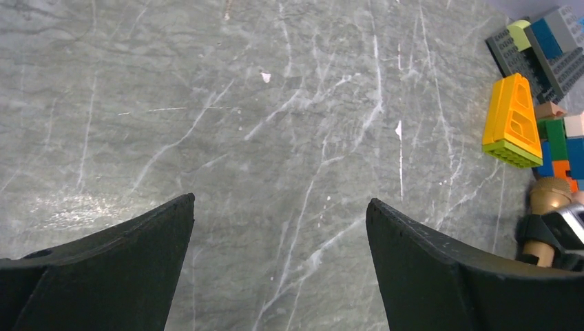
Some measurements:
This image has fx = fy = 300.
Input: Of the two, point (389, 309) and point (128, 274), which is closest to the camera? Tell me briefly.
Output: Point (128, 274), by the look of it.
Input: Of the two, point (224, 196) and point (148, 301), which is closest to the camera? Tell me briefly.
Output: Point (148, 301), by the look of it.
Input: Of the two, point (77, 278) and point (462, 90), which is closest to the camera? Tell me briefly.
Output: Point (77, 278), by the look of it.
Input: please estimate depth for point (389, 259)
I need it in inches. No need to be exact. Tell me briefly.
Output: Somewhere near 4 inches.
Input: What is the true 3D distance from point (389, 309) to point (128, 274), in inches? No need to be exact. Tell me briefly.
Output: They're about 4 inches apart.
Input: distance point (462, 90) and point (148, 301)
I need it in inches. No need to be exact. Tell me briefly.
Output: Looks like 19 inches.
